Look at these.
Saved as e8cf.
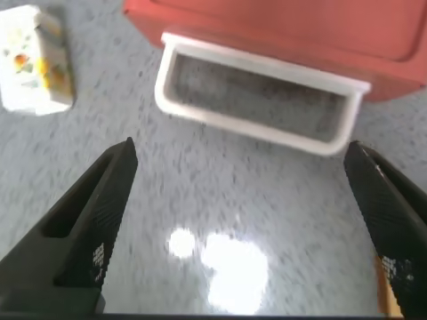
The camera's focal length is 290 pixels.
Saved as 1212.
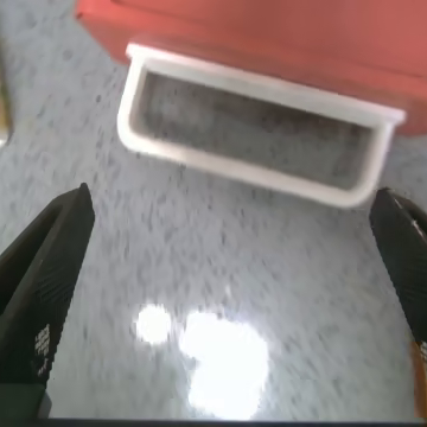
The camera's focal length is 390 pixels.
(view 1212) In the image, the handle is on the right.
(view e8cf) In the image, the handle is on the right.
